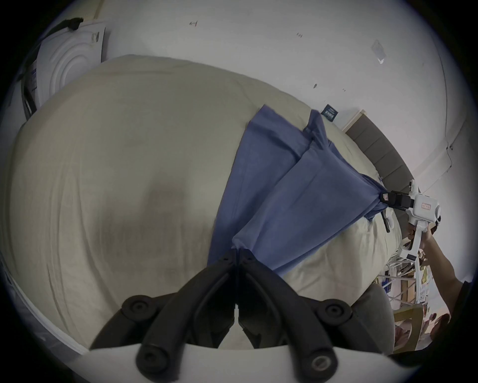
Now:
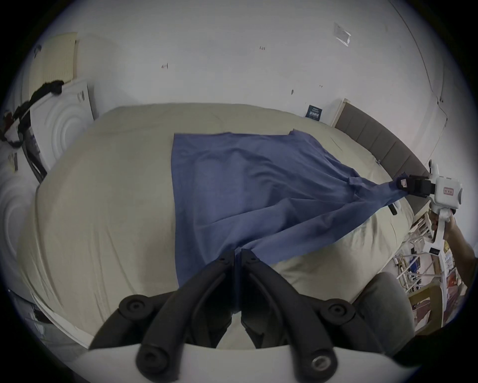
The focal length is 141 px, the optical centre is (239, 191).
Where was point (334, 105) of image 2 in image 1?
[351, 113]
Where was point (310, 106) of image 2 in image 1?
[327, 105]
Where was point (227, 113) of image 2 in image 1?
[248, 84]
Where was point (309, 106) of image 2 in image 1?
[327, 105]
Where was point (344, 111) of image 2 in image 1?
[359, 121]
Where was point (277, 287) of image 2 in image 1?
on the gripper
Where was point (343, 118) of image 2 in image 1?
[355, 127]
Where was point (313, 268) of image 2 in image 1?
[329, 266]
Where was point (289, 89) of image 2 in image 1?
[312, 83]
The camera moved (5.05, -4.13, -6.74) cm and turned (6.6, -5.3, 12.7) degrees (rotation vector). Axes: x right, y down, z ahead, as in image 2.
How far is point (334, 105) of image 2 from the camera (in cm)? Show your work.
In image 1: (351, 113)
Lens distortion: too large to triangulate
Depth by eye ~ 103.7 cm
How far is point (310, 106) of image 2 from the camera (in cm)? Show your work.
In image 1: (327, 105)
Lens distortion: too large to triangulate
Depth by eye ~ 104.0 cm
